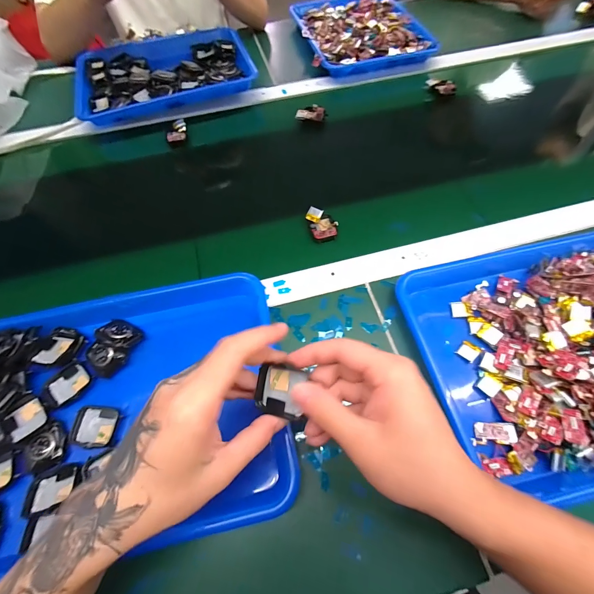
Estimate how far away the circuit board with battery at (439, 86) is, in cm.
58.0
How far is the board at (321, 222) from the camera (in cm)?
42.9
